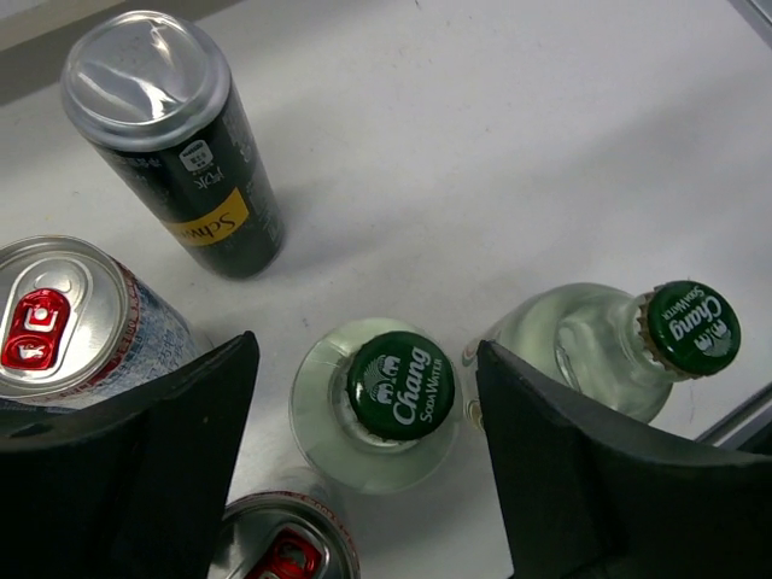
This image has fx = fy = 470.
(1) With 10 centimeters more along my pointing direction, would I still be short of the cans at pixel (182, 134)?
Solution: No.
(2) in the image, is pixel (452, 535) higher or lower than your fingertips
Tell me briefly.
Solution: Pixel (452, 535) is lower in the image.
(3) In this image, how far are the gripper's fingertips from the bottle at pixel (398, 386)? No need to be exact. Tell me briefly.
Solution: Something like 4 centimeters.
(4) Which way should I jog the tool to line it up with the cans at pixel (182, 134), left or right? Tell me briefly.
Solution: From what I can see, left.
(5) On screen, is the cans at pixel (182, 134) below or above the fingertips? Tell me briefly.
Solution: The cans at pixel (182, 134) appears above the fingertips in the picture.
